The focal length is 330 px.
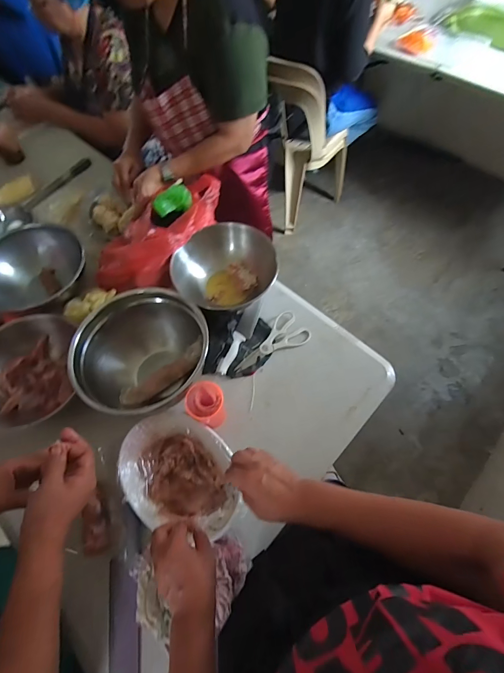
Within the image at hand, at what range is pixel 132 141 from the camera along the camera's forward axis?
0.935 m

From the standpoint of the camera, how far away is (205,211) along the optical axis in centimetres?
79.3

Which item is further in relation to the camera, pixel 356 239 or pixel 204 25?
pixel 356 239

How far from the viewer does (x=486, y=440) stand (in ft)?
4.252

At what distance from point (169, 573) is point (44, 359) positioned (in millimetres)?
529

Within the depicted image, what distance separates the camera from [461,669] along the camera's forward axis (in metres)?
0.172

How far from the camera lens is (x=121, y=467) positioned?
58.6 cm

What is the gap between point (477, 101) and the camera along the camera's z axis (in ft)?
5.460

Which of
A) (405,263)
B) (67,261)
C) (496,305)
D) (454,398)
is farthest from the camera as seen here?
(405,263)

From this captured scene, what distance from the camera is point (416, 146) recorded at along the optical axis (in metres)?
1.986

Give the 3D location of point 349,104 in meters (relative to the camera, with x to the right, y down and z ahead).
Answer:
(0.443, -1.058, 1.486)

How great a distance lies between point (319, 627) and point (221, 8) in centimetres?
95.3

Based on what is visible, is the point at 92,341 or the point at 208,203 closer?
the point at 92,341

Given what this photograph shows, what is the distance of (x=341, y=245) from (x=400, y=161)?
2.415 ft

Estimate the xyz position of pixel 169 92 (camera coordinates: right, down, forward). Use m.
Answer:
(-0.194, -0.570, 0.760)

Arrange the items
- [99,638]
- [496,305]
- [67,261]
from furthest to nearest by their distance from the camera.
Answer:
[496,305] → [67,261] → [99,638]

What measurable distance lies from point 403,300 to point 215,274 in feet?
4.119

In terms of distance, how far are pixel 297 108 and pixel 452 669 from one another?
5.120ft

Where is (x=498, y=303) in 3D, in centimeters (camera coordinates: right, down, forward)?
(119.3, -16.0, 157.3)

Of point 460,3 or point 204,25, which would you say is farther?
point 460,3

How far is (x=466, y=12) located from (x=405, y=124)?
57.2cm

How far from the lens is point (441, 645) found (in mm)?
186

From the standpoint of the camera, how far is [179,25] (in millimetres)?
707
